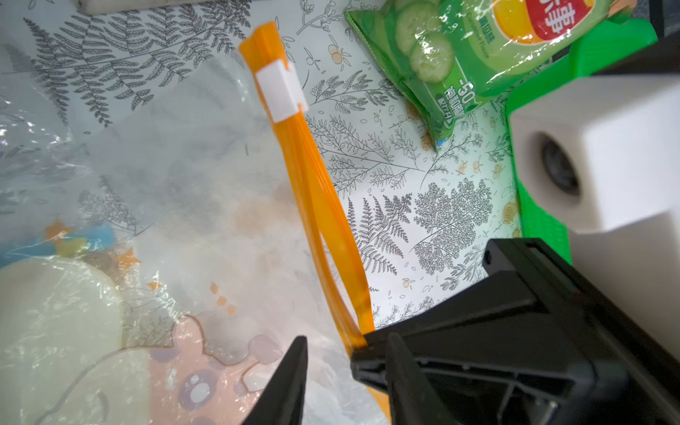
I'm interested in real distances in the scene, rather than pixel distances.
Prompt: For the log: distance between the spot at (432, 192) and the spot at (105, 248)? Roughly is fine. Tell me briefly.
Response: Looks like 309mm.

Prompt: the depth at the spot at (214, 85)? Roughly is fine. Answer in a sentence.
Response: Its depth is about 192mm.

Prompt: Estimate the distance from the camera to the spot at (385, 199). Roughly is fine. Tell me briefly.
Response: 267mm or so.

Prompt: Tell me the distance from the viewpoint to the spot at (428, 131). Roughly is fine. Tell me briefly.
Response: Roughly 288mm.

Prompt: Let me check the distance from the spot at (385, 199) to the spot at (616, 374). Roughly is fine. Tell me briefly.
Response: About 205mm, straight-line.

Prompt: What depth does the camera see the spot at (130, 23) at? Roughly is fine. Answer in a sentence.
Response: Its depth is about 168mm.

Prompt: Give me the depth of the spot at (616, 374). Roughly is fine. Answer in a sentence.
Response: I'd estimate 75mm.

